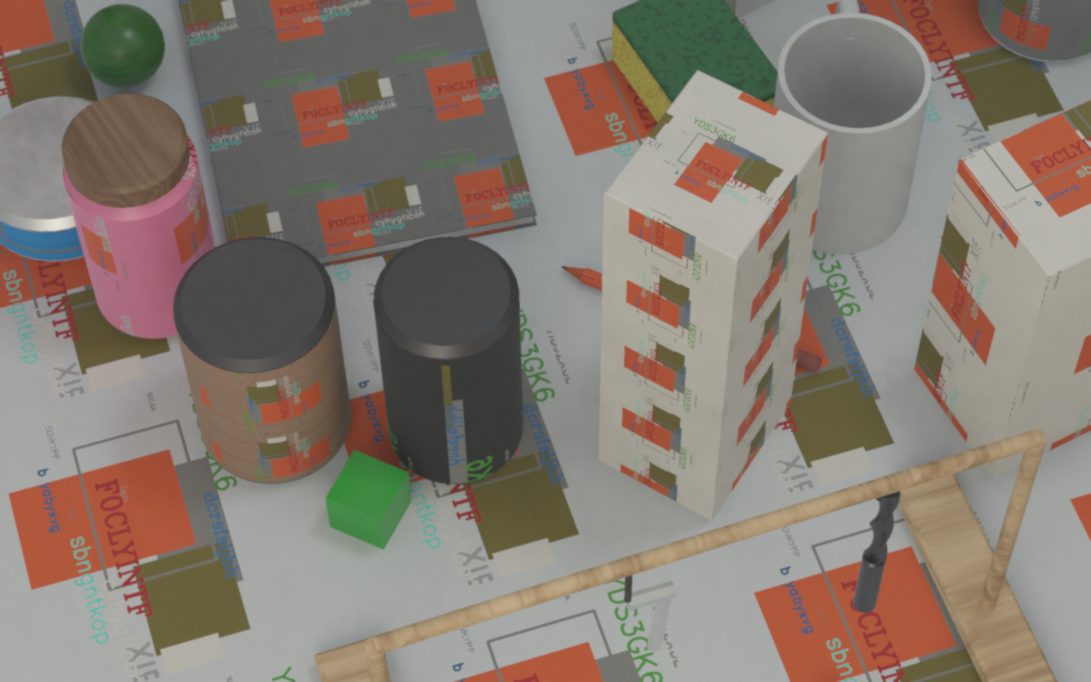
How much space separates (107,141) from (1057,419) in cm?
46.7

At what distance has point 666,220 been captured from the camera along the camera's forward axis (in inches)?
41.71

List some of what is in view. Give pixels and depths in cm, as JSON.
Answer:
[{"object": "can", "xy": [263, 358], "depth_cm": 115.8}, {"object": "box", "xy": [705, 290], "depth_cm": 108.1}]

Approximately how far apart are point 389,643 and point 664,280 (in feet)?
0.649

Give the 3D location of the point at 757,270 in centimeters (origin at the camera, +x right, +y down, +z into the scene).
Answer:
(8.9, -3.0, 108.6)

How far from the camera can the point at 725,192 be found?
1.067m

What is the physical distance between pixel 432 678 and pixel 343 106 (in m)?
0.330

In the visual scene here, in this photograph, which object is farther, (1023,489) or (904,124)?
(904,124)

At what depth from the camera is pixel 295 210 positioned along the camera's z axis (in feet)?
4.344

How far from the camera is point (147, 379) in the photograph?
1.282m

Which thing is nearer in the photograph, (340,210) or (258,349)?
(258,349)

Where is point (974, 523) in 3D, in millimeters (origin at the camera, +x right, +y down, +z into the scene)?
(203, 86, 1221)

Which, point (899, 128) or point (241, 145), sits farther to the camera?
point (241, 145)

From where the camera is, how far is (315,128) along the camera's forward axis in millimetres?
1353

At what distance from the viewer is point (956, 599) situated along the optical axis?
1200mm

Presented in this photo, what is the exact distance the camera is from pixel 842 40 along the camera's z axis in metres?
1.286

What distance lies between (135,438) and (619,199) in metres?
0.322

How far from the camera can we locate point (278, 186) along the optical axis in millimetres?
1333
